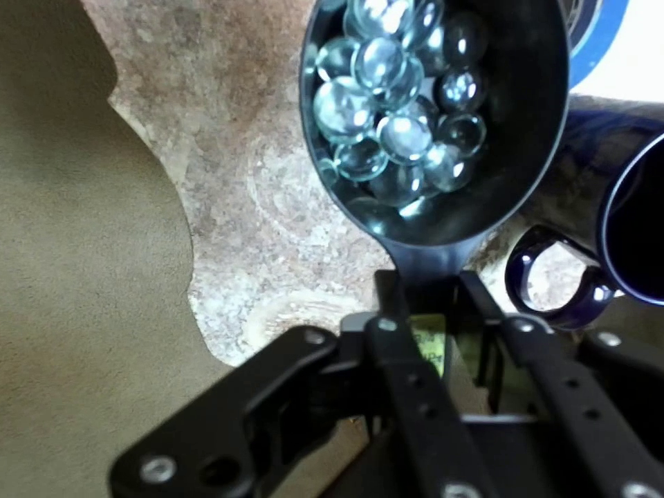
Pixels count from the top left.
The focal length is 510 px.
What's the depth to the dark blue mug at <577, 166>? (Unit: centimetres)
~22 centimetres
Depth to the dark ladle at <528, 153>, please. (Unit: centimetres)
~17 centimetres
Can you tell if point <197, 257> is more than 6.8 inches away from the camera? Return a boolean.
True
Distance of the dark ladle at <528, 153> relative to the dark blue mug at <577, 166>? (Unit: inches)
~3 inches
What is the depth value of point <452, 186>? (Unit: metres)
~0.18 metres
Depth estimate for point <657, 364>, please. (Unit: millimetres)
~110 millimetres
